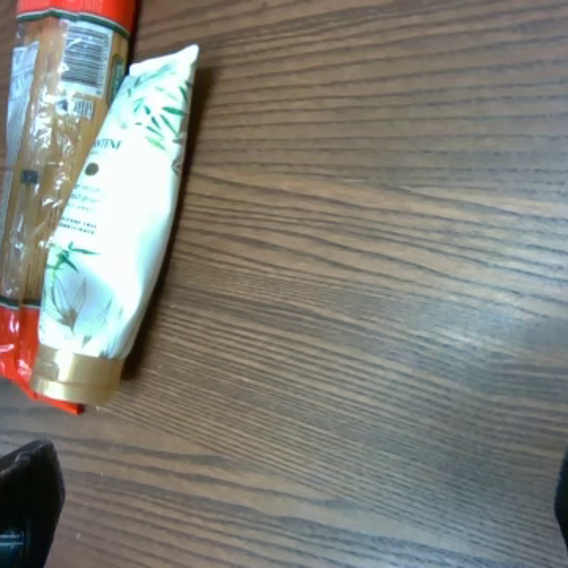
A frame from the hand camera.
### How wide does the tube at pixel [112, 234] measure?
6.1 centimeters

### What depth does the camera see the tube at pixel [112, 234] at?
29.0 centimeters

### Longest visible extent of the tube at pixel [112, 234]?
20.0 centimeters

